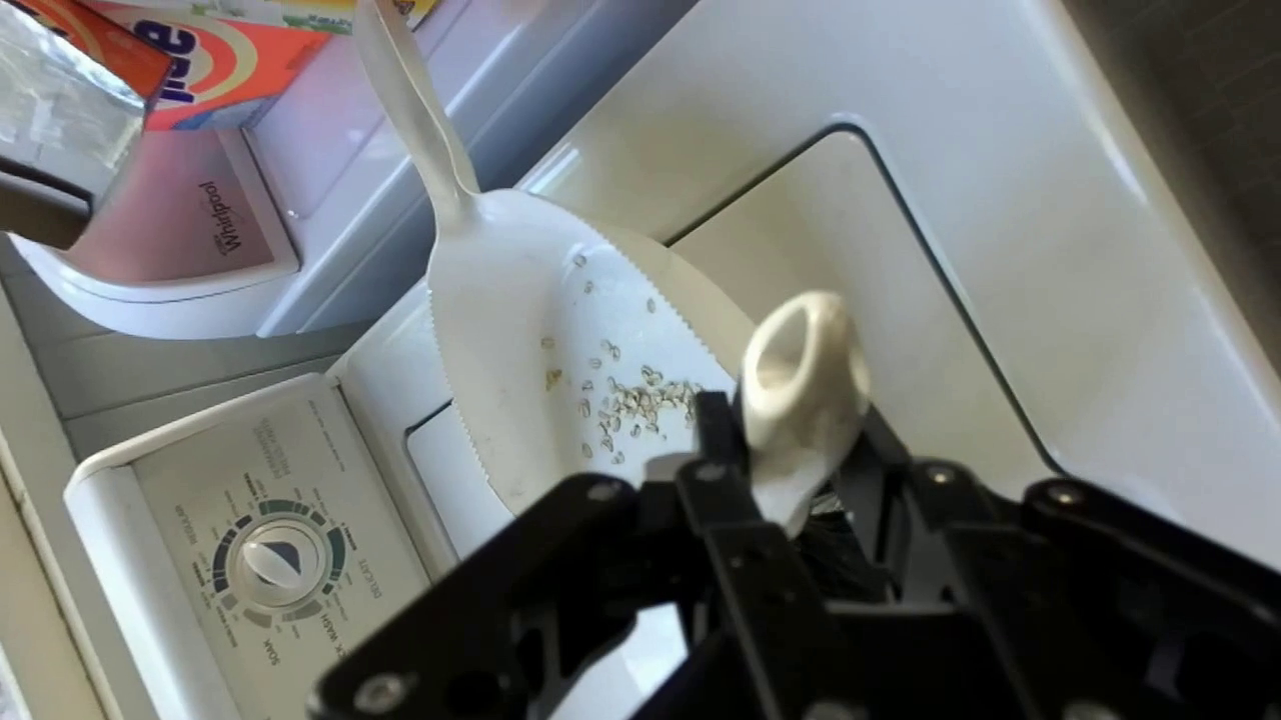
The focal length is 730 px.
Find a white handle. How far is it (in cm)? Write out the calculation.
Position in the image: (807, 386)
Endpoints: (744, 420), (867, 407)
Span in pixels = √((867 - 744)² + (420 - 407)²) = 124 px
Real span ≈ 2.5 cm
Distance from the camera = focal length · real span / span in pixels = 730 · 2.5 / 124 = 14.7 cm
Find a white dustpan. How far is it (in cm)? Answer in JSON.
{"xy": [580, 363], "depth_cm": 45.3}
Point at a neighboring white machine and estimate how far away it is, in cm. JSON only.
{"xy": [878, 151], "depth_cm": 32.2}
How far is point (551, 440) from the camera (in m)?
0.468
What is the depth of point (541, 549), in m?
0.104
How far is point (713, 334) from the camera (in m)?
0.329
